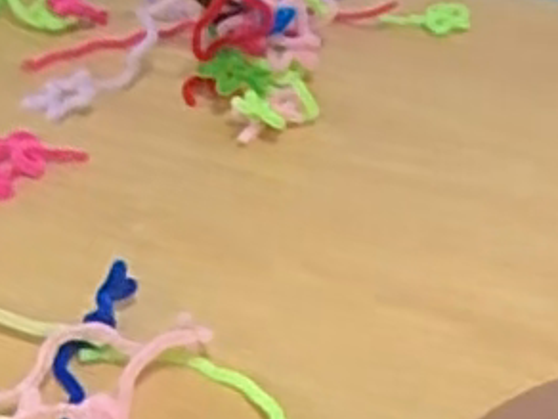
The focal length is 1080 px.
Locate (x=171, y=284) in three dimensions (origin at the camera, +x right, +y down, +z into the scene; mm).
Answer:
(-59, 41, 604)

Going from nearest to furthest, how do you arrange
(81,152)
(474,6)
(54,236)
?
(54,236) < (81,152) < (474,6)

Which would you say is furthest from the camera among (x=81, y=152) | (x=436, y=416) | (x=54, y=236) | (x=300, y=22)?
(x=300, y=22)

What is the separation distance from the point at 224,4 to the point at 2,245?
251 millimetres

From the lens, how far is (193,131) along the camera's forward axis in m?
0.750

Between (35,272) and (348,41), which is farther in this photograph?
(348,41)

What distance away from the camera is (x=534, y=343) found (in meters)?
0.556

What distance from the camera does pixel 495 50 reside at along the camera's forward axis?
0.857m

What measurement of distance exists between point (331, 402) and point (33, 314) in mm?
173

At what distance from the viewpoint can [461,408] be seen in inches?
20.25

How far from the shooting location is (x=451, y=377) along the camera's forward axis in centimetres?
53.4

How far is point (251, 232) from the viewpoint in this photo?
64.9cm

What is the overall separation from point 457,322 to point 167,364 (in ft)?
0.507

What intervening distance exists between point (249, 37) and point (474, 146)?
184mm

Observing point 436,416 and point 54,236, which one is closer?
point 436,416

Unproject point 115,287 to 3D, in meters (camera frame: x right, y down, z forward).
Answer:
(-0.084, 0.040, 0.570)

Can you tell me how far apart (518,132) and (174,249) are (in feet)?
0.868

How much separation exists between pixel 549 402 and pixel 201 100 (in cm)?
47.1

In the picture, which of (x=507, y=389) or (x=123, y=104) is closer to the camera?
(x=507, y=389)

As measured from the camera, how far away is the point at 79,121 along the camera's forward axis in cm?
74.7

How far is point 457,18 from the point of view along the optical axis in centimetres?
88.4

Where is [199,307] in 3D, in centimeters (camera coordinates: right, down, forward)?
(-4.2, 5.2, 58.5)

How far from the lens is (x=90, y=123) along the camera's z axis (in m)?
0.741
